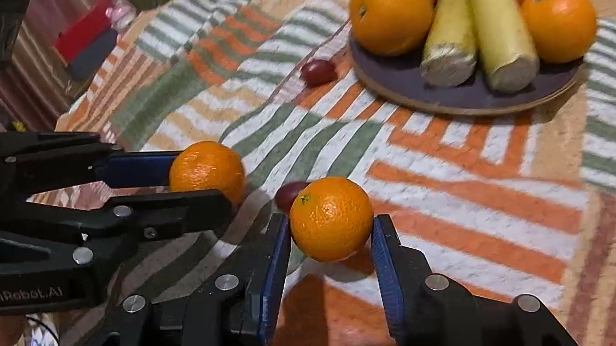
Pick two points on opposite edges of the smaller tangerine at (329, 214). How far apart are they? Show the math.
True span ≈ 3.3 cm
Edges: (313, 181), (349, 256)
Span in pixels = √((349 - 313)² + (256 - 181)²) = 83 px
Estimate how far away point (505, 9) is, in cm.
16.1
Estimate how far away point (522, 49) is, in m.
0.15
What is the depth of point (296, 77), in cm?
24.7
